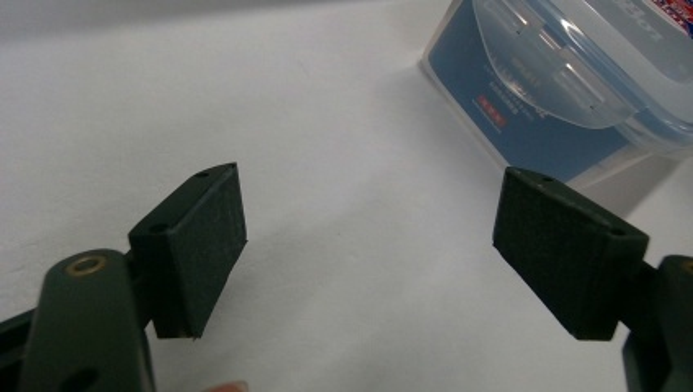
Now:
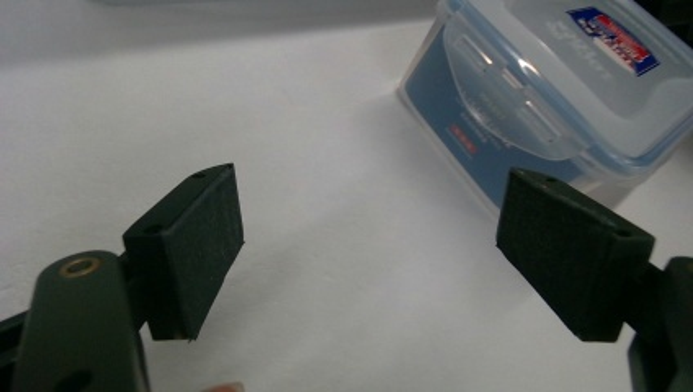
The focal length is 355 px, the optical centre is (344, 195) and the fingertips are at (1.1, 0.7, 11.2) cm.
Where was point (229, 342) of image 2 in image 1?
[235, 338]
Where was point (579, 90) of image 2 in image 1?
[626, 51]
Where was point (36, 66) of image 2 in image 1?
[41, 40]
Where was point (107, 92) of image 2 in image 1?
[115, 67]
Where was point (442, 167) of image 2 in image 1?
[467, 143]
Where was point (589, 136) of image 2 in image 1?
[638, 100]
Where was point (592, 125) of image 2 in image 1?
[643, 88]
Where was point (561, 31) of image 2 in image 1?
out of view
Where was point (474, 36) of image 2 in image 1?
out of view
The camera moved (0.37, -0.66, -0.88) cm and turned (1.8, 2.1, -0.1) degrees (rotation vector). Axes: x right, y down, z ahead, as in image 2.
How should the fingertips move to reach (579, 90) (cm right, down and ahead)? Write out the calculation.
In image 1: (626, 51)
Lens distortion: small
Corrected for the turn = (626, 51) rotated by (-1.8, -2.1, 0.1) degrees = (602, 68)
Disparity in x = 602 - 579 = 23 px
Pixels from centre = 602 - 344 = 258 px
Depth = (focal length * move right - pixels from centre * move ahead) / disparity = (355 * 0.37 - 258 * (-0.88)) / 23 = (131.35 - (-227.04)) / 23 = 358.39 / 23 = 15.6 cm
Right of the camera = (x - centre x) * depth / focal length = (579 - 344) * 15.6 / 355 = 10.3 cm
Down from the camera = (y - centre y) * depth / focal length = (90 - 195) * 15.6 / 355 = -4.6 cm
Offset = (right, down, depth) - fingertips = (10.3, -4.6, 15.6) - (1.1, 0.7, 11.2) = (9.2, -5.3, 4.4) cm
Would closing now pinch that exact spot? no
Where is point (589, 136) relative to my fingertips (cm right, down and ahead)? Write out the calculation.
In image 1: (638, 100)
Lens distortion: small
Corrected for the turn = (638, 100) rotated by (-1.8, -2.1, 0.1) degrees = (615, 115)
Disparity in x = 615 - 589 = 26 px
Pixels from centre = 615 - 344 = 271 px
Depth = (focal length * move right - pixels from centre * move ahead) / disparity = (355 * 0.37 - 271 * (-0.88)) / 26 = (131.35 - (-238.48)) / 26 = 369.83 / 26 = 14.2 cm
Right of the camera = (x - centre x) * depth / focal length = (589 - 344) * 14.2 / 355 = 9.8 cm
Down from the camera = (y - centre y) * depth / focal length = (136 - 195) * 14.2 / 355 = -2.4 cm
Offset = (right, down, depth) - fingertips = (9.8, -2.4, 14.2) - (1.1, 0.7, 11.2) = (8.7, -3.1, 3.0) cm
Would closing now pinch that exact spot? no
